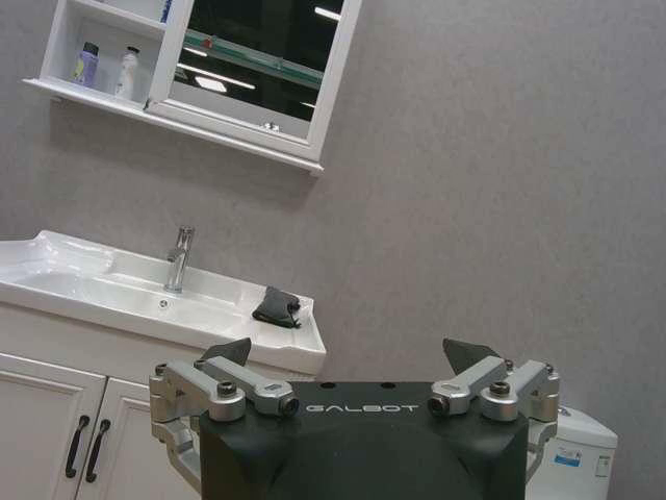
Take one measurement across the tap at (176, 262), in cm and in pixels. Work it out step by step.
Real size ≈ 18.4 cm
Edges: (170, 291), (184, 226)
Apparent size = √((184 − 170)² + (291 − 226)²) = 66 px
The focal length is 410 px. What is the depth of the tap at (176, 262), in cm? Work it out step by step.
Depth = focal length × real size / apparent size = 410 × 18.4 / 66 = 114.3 cm
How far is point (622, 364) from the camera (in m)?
1.366
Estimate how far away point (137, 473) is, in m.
0.774
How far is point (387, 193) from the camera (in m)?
1.249
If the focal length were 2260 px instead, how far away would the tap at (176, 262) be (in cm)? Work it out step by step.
Depth = focal length × real size / apparent size = 2260 × 18.4 / 66 = 630.1 cm
